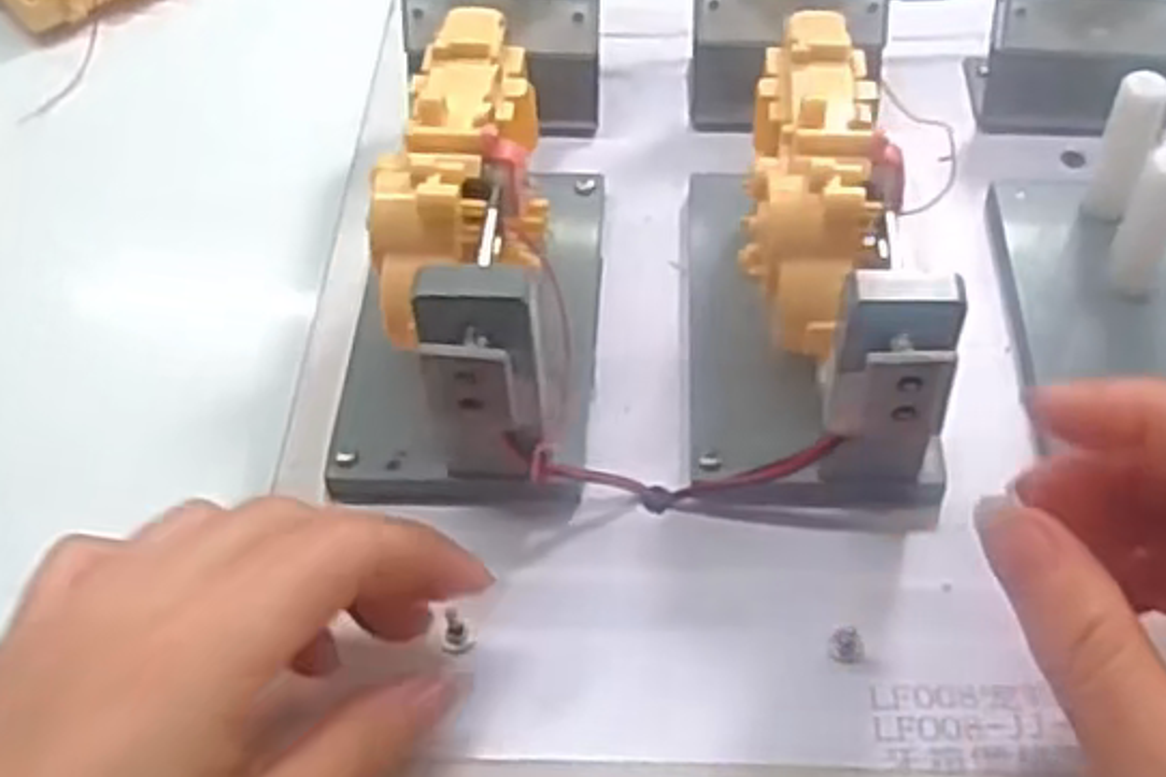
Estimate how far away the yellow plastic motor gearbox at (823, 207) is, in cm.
33.8
